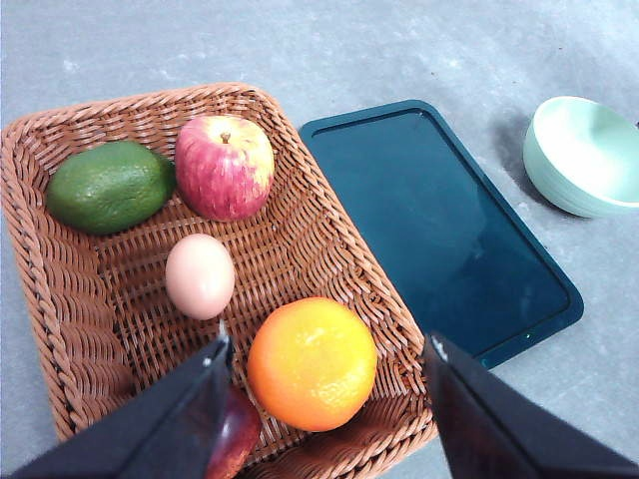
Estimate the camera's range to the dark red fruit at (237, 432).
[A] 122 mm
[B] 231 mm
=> [B]
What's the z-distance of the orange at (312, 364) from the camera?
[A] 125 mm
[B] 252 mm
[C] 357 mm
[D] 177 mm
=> [B]
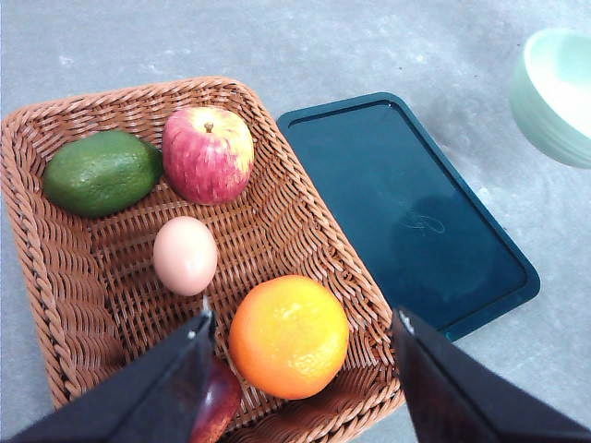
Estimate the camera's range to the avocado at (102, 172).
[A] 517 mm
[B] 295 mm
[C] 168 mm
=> [B]
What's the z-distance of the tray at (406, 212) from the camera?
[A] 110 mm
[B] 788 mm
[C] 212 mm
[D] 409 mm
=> [D]
